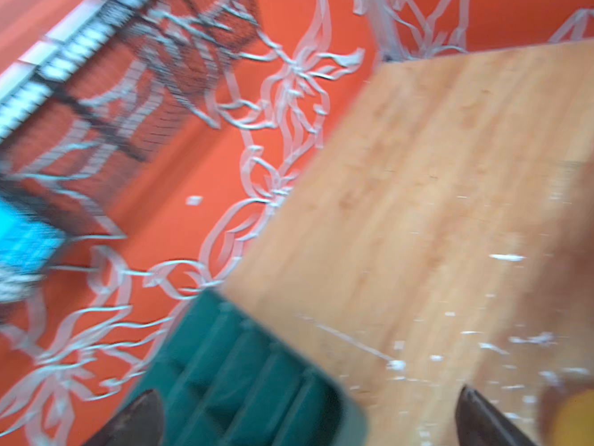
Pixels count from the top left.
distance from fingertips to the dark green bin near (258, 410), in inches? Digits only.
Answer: 11.7
